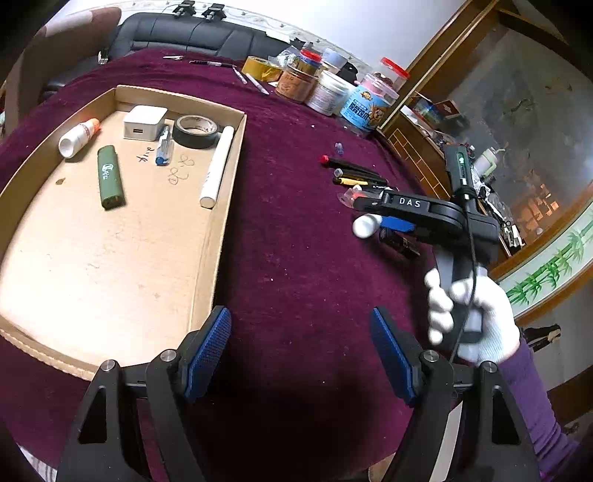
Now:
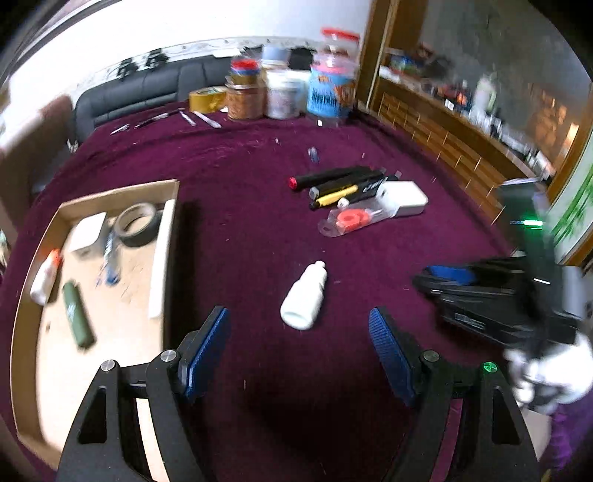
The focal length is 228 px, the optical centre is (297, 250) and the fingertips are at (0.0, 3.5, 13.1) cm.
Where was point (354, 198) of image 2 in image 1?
[366, 189]
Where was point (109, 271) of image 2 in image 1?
[161, 153]
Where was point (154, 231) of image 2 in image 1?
[210, 143]
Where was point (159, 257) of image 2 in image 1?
[217, 161]
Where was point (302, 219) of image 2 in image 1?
[326, 186]
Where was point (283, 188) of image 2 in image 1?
[314, 160]
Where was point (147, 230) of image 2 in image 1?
[207, 138]
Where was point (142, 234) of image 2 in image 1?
[203, 139]
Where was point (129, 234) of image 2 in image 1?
[191, 133]
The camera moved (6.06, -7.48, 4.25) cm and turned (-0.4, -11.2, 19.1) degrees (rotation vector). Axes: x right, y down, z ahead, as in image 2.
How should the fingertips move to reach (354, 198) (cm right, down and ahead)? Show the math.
Same point in image 1: (366, 189)
Lens distortion: too large to triangulate
Depth ≈ 27.2 cm
Right of the camera ≈ 7.1 cm
Down from the camera ≈ -6.4 cm
From the fingertips = (right, down, depth) - fingertips = (7.1, -6.4, 27.2) - (0.0, 3.5, 13.1) = (7.1, -9.9, 14.1) cm
Between the fingers? no
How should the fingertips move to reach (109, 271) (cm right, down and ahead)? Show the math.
Same point in image 1: (161, 153)
Lens distortion: too large to triangulate
Depth ≈ 16.5 cm
Right of the camera ≈ -18.4 cm
Down from the camera ≈ 2.1 cm
From the fingertips = (right, down, depth) - fingertips = (-18.4, 2.1, 16.5) - (0.0, 3.5, 13.1) = (-18.4, -1.4, 3.4) cm
Between the fingers? no
